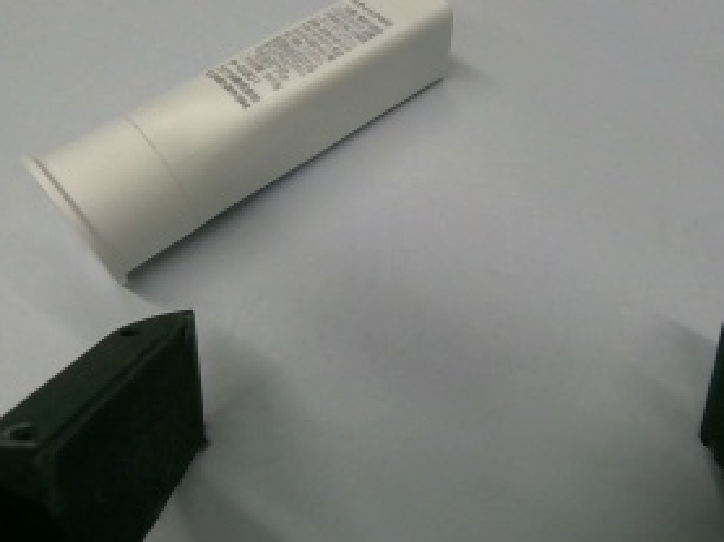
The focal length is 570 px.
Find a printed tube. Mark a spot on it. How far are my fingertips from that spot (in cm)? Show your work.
Where the fingertips would meet: at (439, 327), depth ≈ 11.2 cm
Printed tube: at (248, 115), depth ≈ 10.4 cm
Ahead = object depth - fingertip depth = 10.4 - 11.2 = -0.8 cm
Right of the fingertips ≈ -3.6 cm
Down from the fingertips ≈ -3.9 cm
Straight-line distance = √(ahead² + right² + down²) = √((-0.8)² + (-3.6)² + (-3.9)²) = 5.4 cm
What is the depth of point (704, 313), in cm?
11.0
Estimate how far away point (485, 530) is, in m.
0.091
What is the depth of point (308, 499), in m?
0.093
